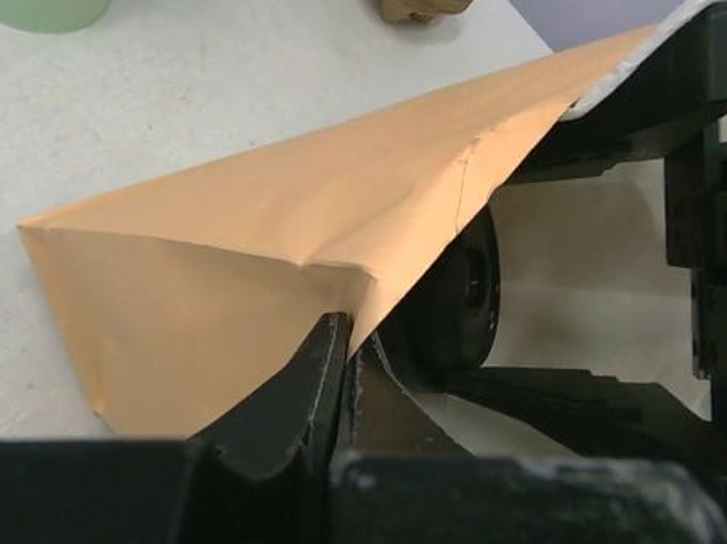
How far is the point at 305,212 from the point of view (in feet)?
0.55

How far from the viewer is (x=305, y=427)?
83 mm

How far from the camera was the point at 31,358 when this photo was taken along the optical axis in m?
0.34

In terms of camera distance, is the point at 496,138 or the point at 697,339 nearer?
the point at 496,138

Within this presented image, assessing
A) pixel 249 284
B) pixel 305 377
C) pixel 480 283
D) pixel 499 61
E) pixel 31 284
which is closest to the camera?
pixel 305 377

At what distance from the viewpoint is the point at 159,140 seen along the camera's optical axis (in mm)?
426

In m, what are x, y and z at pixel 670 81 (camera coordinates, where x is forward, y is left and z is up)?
(0.149, -0.074, 0.046)

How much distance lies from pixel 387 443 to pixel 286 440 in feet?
0.04

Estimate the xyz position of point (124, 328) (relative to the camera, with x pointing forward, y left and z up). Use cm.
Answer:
(27.1, 10.2, -2.4)

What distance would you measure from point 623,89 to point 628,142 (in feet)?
0.05

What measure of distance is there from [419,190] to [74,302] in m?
0.23

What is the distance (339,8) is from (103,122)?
0.25 metres

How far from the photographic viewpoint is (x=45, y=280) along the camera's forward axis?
1.055 feet

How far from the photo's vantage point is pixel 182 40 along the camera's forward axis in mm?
467

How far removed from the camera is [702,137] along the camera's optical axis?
17.6cm

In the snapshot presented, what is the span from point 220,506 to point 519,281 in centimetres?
24.7

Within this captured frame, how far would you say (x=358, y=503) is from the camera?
1.27 inches

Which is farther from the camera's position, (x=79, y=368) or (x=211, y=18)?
(x=211, y=18)

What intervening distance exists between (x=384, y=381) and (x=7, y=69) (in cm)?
39.7

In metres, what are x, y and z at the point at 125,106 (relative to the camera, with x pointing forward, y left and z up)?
(0.424, 0.160, 0.112)

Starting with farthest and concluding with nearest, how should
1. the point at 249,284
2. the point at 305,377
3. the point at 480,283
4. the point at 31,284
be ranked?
the point at 31,284
the point at 480,283
the point at 249,284
the point at 305,377

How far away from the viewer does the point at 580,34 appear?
0.73 m

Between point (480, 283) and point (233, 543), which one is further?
point (480, 283)
